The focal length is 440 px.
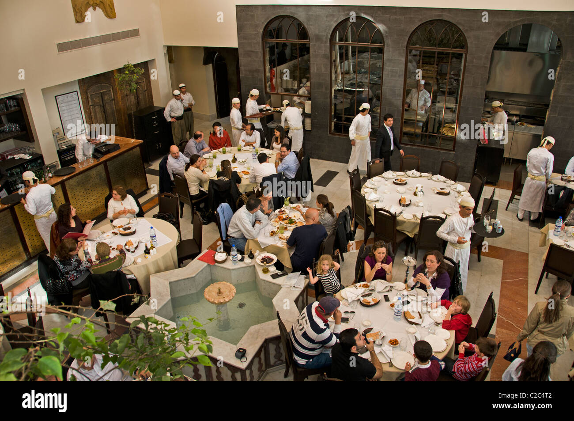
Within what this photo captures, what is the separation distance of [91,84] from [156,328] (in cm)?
991

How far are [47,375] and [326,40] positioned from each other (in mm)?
10115

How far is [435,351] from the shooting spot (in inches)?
185

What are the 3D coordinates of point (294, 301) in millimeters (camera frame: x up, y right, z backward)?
(-1161, 93, -5688)

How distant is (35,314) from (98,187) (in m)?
3.98

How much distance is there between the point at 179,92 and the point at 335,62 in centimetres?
435

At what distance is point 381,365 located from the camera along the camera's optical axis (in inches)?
180

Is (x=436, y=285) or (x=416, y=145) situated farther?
(x=416, y=145)

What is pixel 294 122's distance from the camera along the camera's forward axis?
1094cm

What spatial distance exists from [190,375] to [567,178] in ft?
24.4

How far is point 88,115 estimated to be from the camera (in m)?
10.8

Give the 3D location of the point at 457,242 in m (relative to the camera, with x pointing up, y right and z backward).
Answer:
(-0.45, 2.43, -6.33)

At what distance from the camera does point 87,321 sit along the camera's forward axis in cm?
205

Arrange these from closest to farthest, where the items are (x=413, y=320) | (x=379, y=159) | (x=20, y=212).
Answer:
(x=413, y=320)
(x=20, y=212)
(x=379, y=159)

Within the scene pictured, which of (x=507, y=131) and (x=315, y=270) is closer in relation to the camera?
(x=315, y=270)

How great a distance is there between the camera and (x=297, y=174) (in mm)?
8898

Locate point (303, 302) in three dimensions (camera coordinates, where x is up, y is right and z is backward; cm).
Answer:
(-127, 23, -610)

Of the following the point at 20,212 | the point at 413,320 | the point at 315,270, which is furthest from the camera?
the point at 20,212

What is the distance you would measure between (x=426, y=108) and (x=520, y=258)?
4.33 meters

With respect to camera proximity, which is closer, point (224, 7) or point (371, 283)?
point (371, 283)

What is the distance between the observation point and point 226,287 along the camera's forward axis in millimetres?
5422

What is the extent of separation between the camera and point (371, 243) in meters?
8.03

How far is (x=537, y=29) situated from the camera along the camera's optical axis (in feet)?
37.4
